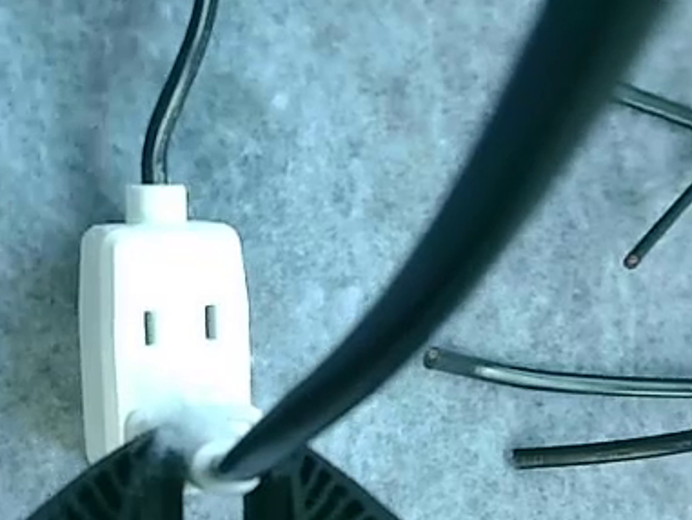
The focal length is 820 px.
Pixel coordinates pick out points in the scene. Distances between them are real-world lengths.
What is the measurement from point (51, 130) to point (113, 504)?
0.13m

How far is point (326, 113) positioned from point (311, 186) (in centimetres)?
2.3

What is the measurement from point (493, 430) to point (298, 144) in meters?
0.11

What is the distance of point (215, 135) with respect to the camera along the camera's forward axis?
24.4 centimetres

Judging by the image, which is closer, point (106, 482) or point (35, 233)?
point (106, 482)

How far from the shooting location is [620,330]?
30.7 centimetres

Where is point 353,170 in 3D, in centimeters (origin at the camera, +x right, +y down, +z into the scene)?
(0.2, -2.9, 26.4)

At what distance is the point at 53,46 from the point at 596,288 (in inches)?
7.88

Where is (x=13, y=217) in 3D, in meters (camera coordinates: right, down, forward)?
(-0.085, -0.011, 0.204)

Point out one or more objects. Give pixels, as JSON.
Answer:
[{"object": "held plug", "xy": [215, 459]}]

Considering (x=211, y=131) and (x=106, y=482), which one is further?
(x=211, y=131)

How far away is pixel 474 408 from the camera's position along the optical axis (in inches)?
10.49

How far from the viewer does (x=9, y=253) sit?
0.669 ft

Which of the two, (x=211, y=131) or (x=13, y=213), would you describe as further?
(x=211, y=131)

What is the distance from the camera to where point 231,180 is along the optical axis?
0.25 meters

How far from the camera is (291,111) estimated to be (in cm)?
25.4

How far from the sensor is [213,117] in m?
0.24

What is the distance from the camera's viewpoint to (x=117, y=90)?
21.2cm
